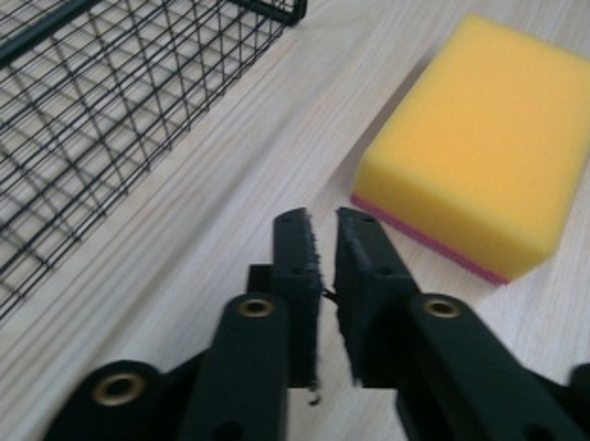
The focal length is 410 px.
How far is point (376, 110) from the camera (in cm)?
19.7
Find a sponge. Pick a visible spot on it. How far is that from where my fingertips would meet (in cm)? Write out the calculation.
Where the fingertips would meet: at (321, 242), depth ≈ 11.4 cm
Sponge: at (483, 144), depth ≈ 15.0 cm
Ahead = object depth − fingertip depth = 15.0 − 11.4 = 3.6 cm
Right of the fingertips ≈ 6.3 cm
Down from the fingertips ≈ -3.4 cm
Total distance = √(ahead² + right² + down²) = √(3.6² + 6.3² + (-3.4)²) = 8.0 cm
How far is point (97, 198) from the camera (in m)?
0.166
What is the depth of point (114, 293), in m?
0.148
